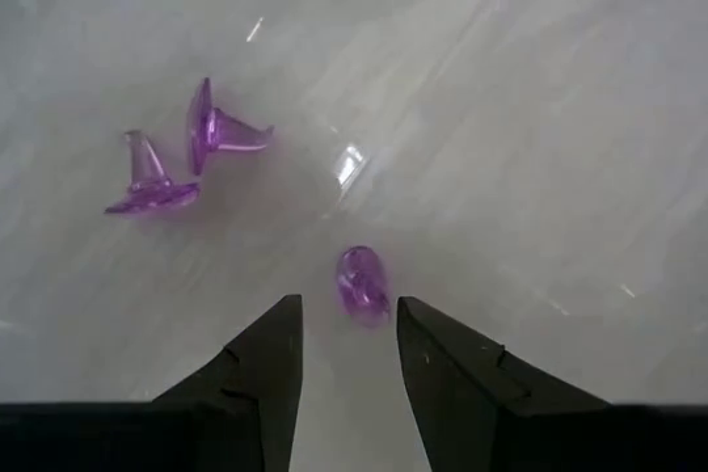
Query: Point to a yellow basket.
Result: No yellow basket in view, so I can't say.
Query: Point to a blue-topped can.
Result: I can't answer that: there isn't a blue-topped can in the photo.
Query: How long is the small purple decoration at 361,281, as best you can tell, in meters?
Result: 0.024 m, roughly.
